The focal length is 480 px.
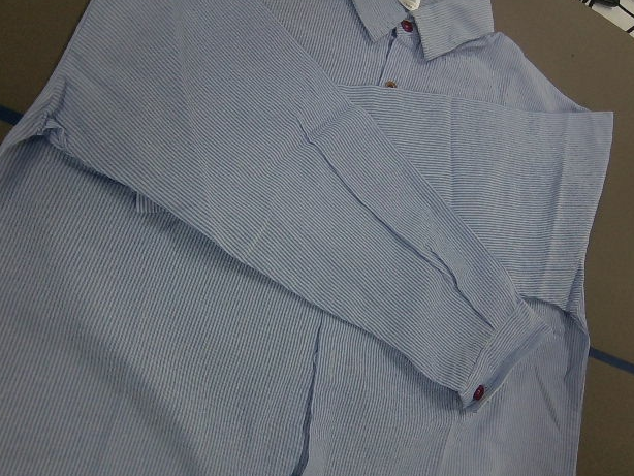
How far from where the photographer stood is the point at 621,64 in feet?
1.915

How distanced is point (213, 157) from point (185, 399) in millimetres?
180

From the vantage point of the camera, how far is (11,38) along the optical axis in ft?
1.115

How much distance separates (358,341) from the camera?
1.311 feet

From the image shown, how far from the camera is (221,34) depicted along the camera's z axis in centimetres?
39.6

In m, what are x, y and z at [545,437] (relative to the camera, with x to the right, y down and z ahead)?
(0.214, 0.186, 0.449)

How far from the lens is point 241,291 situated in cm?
36.7

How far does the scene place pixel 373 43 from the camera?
0.452m

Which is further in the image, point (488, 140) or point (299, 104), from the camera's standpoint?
point (488, 140)

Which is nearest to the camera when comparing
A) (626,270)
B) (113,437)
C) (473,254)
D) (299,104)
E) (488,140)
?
(113,437)

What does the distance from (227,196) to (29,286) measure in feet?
0.482

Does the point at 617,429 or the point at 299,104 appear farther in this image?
the point at 617,429

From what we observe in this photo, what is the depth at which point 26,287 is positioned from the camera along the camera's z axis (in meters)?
0.315

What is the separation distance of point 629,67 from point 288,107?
45.8 centimetres

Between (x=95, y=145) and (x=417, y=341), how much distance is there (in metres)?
0.296

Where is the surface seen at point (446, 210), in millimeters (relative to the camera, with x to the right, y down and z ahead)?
(120, -26, 445)

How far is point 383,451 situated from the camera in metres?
0.386

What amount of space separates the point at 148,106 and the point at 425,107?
25.3cm

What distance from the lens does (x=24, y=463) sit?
299mm

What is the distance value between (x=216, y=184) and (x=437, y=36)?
0.897 feet

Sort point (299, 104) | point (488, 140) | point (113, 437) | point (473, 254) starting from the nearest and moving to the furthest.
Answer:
point (113, 437) → point (299, 104) → point (473, 254) → point (488, 140)

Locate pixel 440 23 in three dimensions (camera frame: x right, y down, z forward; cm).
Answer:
(12.3, -21.5, 48.0)

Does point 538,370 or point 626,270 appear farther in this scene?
point 626,270
